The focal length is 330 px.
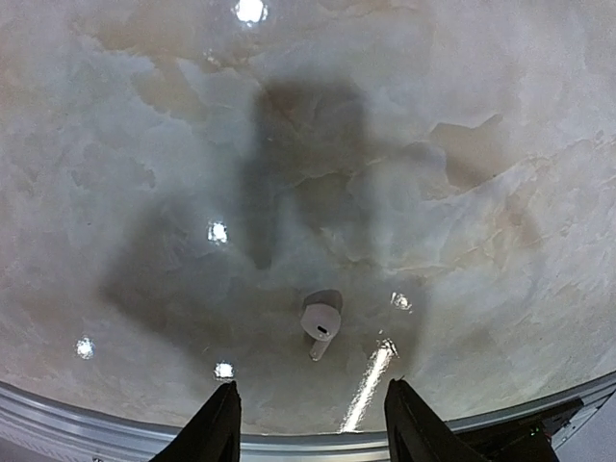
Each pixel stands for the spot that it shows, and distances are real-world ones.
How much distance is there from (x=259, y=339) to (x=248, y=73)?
11.2cm

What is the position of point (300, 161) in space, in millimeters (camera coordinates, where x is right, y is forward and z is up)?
(-3, 111, 23)

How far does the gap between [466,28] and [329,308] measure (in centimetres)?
12.3

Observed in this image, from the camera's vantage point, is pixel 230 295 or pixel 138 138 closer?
pixel 138 138

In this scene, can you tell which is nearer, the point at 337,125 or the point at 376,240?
the point at 337,125

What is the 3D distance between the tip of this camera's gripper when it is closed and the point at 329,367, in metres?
0.069

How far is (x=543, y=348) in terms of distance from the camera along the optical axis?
183 mm

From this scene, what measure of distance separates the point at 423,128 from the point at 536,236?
0.284 ft

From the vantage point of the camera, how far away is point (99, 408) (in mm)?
169

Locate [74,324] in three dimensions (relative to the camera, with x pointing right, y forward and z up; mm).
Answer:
(-121, 135, -49)

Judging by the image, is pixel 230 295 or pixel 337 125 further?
pixel 230 295

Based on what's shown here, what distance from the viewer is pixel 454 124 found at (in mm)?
109

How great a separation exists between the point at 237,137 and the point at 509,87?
4.13 inches

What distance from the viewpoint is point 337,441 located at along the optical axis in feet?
0.667

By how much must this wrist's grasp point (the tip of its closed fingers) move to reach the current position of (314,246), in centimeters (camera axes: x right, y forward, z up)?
(0.1, 3.3, 4.6)

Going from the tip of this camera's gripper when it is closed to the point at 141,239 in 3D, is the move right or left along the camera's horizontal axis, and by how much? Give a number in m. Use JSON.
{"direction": "left", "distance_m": 0.067}

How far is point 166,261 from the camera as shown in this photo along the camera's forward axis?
0.123 meters

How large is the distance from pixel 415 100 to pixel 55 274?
0.170 metres

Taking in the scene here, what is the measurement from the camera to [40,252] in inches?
4.53

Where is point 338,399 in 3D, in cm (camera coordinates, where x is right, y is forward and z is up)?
(1.7, 17.5, -10.0)

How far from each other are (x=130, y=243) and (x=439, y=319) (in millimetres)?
146

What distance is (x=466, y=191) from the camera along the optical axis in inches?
4.79

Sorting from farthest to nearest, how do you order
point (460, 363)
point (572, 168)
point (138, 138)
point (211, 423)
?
point (460, 363)
point (572, 168)
point (138, 138)
point (211, 423)

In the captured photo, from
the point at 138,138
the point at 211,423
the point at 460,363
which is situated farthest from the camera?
the point at 460,363

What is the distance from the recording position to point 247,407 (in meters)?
0.172

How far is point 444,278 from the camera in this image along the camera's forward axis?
0.140 metres

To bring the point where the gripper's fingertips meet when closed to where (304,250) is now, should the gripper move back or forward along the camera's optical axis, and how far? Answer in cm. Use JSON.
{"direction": "forward", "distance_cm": 3.4}
